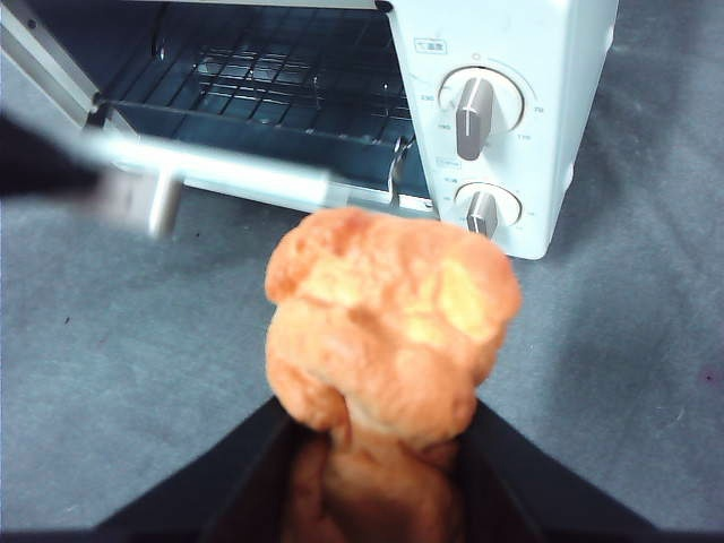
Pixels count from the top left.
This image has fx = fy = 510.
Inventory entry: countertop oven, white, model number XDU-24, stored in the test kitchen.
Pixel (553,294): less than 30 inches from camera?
yep
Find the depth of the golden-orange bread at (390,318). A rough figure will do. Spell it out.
four inches
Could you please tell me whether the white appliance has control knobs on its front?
Yes, the white appliance has control knobs on its front.
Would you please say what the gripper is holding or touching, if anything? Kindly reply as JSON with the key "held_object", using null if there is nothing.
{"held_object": "puffy, golden-orange bread-like item"}
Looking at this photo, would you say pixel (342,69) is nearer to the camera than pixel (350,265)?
nope
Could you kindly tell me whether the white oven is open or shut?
It is open.
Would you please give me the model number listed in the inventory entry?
The model number listed is XDU-24.
